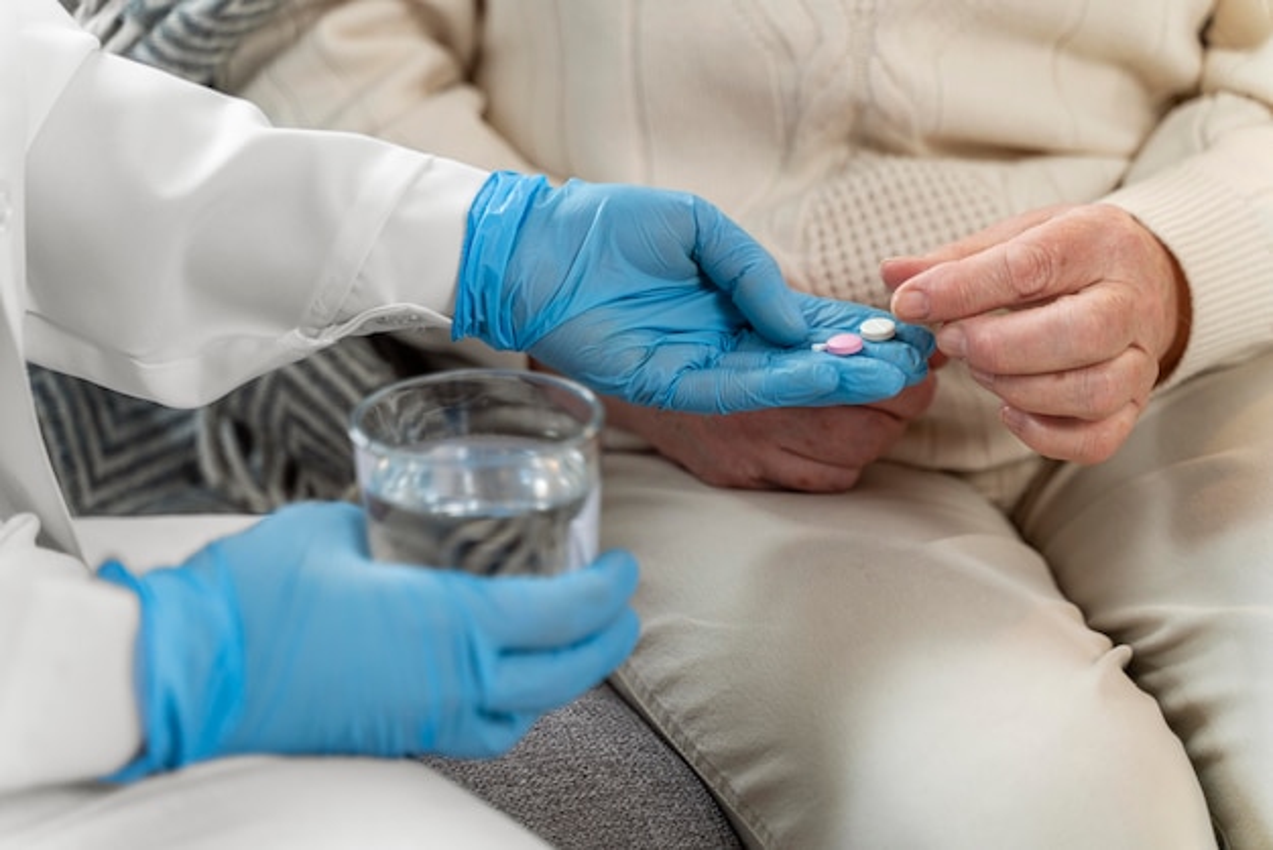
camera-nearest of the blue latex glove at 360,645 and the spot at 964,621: The blue latex glove at 360,645
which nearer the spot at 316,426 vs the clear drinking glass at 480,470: The clear drinking glass at 480,470
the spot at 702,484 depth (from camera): 91.6 centimetres
